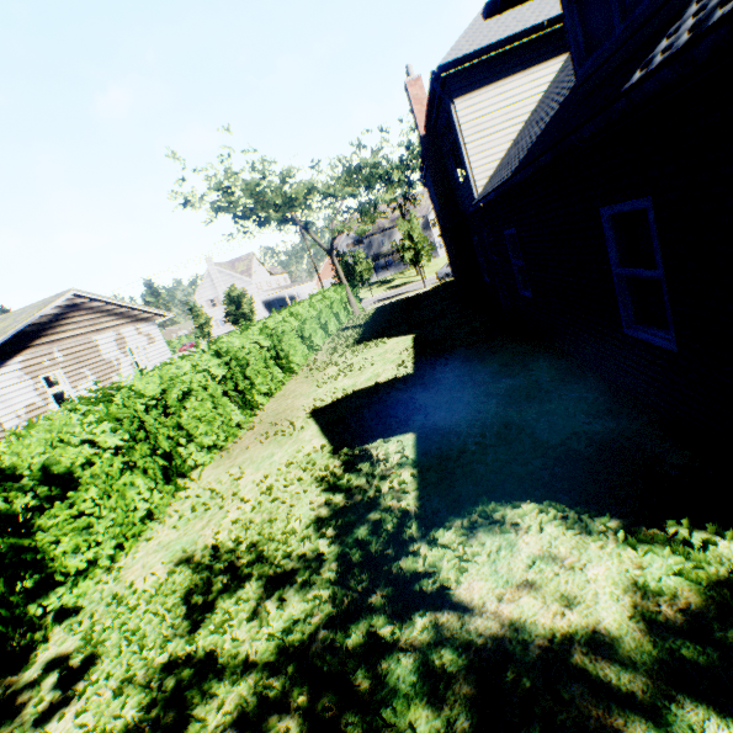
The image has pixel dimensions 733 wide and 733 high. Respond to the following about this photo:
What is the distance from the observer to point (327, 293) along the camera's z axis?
26.1m

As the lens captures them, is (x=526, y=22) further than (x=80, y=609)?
Yes

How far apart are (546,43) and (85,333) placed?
2094 cm

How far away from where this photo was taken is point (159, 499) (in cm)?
758

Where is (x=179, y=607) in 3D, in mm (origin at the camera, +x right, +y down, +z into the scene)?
(-2132, 2759, 4625)

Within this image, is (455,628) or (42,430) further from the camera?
(42,430)

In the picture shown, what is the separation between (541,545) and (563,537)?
0.20 meters

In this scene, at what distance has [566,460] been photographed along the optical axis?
4.55m

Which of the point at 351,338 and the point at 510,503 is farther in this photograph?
the point at 351,338

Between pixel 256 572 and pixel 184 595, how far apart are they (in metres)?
0.92

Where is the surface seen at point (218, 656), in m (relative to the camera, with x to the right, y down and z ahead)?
(-1.36, 2.67, 3.73)

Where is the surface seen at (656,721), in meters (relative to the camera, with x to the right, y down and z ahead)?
(1.44, 1.76, 1.95)

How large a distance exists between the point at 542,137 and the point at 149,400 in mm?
8543

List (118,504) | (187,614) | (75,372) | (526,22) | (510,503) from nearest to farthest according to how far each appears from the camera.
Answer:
(510,503) < (187,614) < (118,504) < (526,22) < (75,372)

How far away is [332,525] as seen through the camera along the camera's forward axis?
5.19 metres

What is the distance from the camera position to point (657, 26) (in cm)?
317

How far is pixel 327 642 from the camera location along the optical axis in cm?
343

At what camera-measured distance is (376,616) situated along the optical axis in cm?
339

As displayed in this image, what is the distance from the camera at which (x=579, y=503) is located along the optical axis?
149 inches

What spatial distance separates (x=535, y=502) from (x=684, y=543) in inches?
53.5

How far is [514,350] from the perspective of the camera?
880cm

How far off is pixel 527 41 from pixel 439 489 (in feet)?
37.1

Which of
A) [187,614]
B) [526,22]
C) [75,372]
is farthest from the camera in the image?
[75,372]
